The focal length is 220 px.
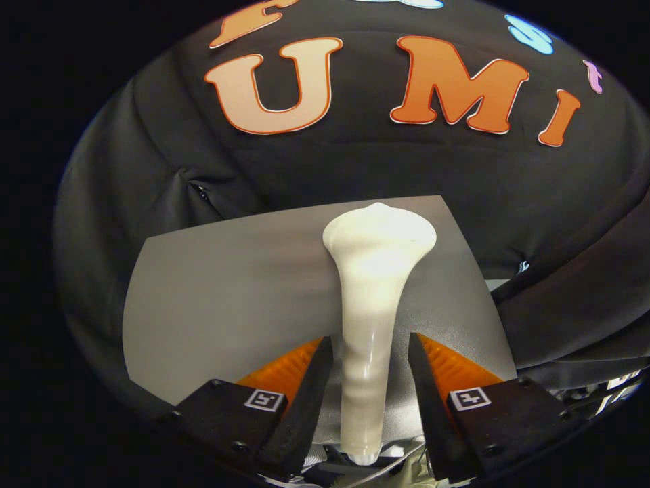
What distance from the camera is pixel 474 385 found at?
2.27 inches

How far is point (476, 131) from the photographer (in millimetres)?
383

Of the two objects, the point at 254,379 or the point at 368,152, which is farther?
the point at 368,152

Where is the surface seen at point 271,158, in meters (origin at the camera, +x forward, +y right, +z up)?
(0.571, -0.164, 0.274)

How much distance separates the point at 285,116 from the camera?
451mm

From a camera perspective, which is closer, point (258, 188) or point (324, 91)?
point (324, 91)

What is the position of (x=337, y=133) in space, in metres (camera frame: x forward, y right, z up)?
(0.486, 0.016, 0.320)

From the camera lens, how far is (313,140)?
20.15 inches

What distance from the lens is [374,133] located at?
0.471m

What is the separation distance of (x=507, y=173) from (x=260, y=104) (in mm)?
738

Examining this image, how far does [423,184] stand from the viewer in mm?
567

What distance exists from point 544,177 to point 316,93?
0.762 m

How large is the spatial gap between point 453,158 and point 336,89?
0.375 metres

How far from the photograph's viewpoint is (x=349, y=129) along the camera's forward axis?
47.2 centimetres

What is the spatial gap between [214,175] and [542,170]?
3.480 feet

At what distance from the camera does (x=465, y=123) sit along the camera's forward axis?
37.6 centimetres

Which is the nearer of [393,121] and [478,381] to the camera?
[478,381]
